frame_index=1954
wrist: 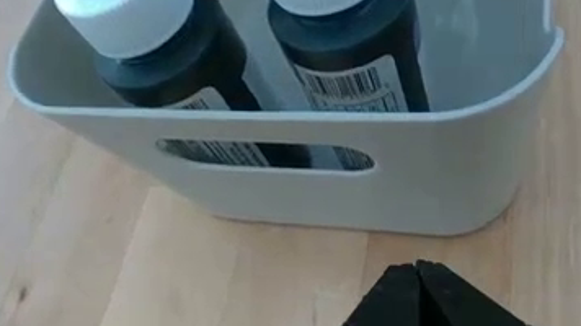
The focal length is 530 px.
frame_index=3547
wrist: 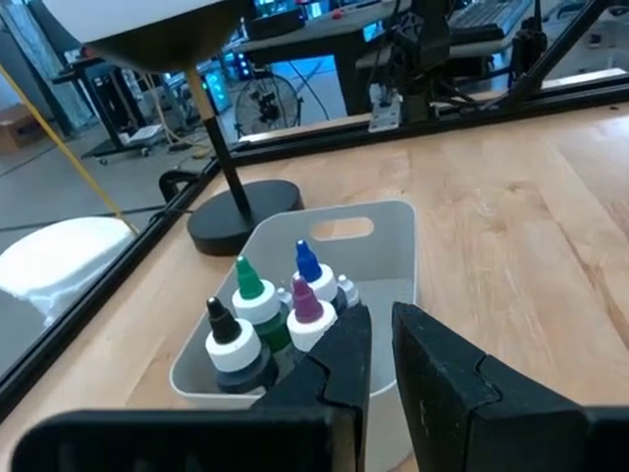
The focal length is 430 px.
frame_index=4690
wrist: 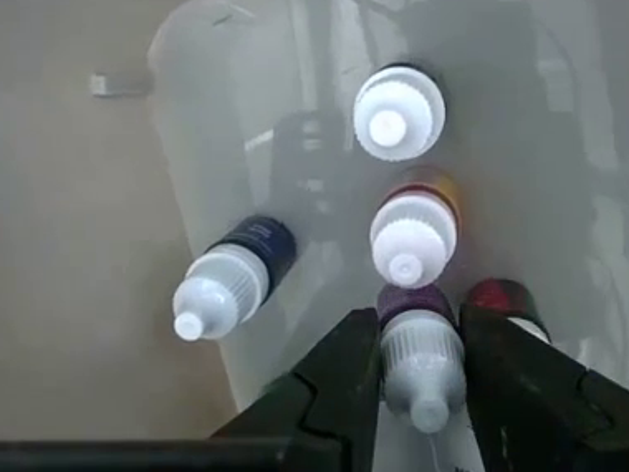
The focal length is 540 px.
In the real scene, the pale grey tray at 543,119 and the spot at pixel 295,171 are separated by 0.063 m, point to point.
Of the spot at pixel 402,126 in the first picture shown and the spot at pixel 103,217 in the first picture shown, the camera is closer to the spot at pixel 402,126 in the first picture shown.
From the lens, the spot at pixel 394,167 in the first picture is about 0.123 m away.
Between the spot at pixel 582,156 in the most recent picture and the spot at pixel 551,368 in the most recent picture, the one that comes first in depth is the spot at pixel 551,368 in the most recent picture.
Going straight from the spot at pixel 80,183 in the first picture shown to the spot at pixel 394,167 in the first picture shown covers 0.158 m.
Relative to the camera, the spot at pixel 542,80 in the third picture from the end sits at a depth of 0.099 m.
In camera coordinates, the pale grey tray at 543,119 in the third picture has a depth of 0.122 m.
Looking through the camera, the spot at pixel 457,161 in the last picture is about 0.130 m away.
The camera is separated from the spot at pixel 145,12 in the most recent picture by 0.133 m.
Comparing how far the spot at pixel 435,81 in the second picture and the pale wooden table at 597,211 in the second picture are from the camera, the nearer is the pale wooden table at 597,211 in the second picture.
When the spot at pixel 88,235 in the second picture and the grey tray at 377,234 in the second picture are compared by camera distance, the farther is the spot at pixel 88,235 in the second picture.
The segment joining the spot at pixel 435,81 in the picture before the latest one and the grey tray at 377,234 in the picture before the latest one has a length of 0.423 m.
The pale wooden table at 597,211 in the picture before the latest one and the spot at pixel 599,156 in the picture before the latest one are 0.131 m apart.
